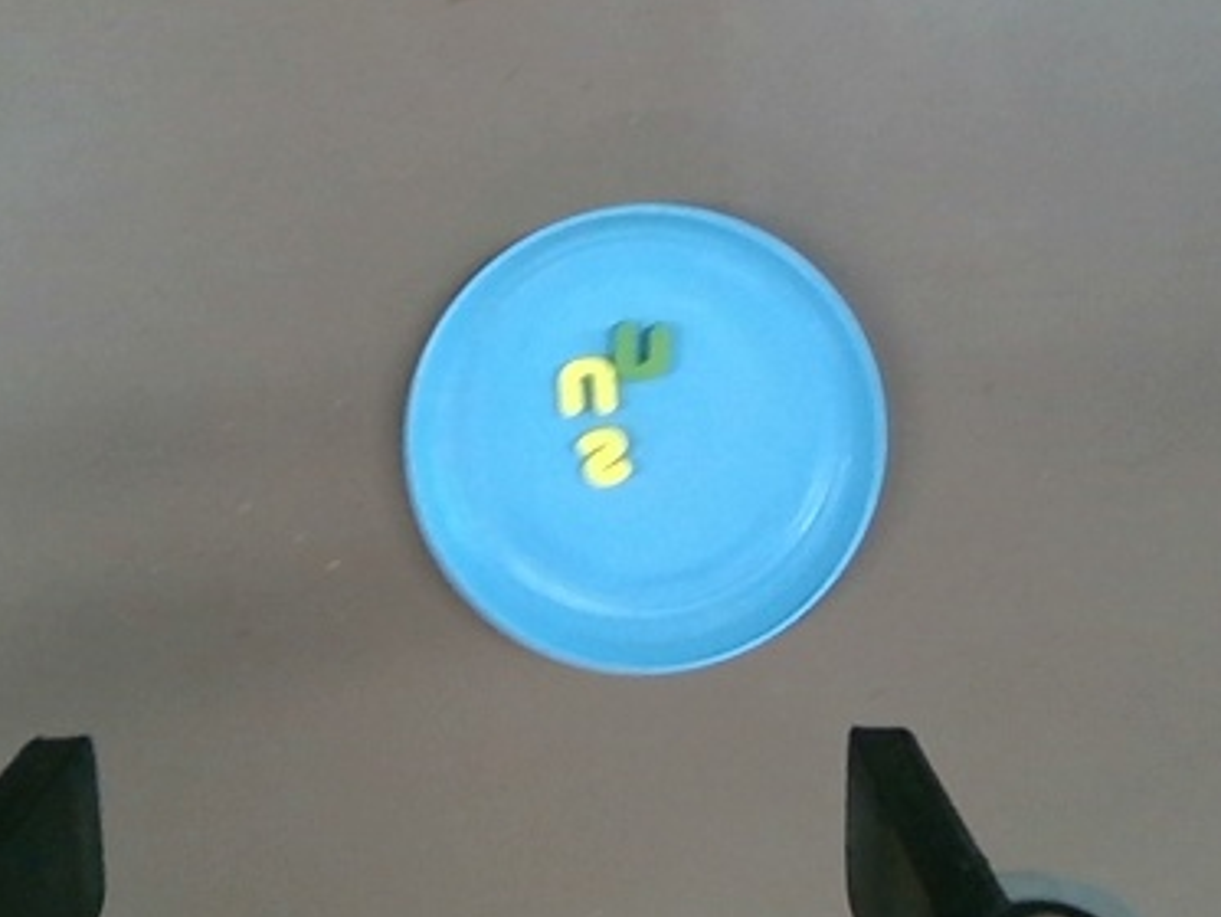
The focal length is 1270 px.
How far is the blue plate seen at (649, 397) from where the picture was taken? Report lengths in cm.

54.4

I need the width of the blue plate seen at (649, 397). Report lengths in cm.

20.0

